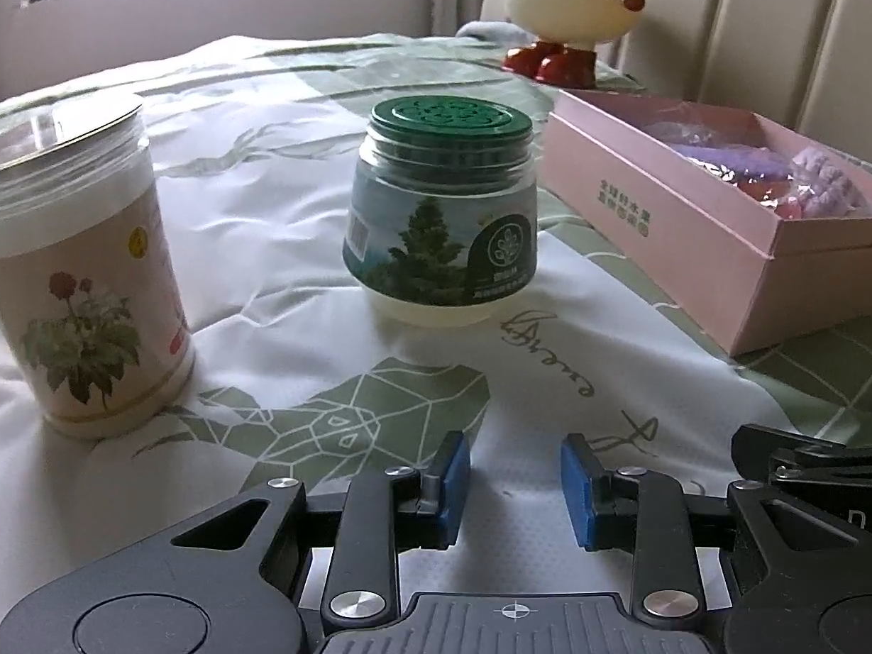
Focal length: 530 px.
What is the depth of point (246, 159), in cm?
34.0
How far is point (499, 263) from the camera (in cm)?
20.5
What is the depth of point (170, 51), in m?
1.427
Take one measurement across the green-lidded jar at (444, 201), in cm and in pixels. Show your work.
True size ≈ 7.4 cm
Opposite edges: (352, 187), (537, 217)
Apparent size = sqrt((537 - 352)^2 + (217 - 187)^2) = 187 px
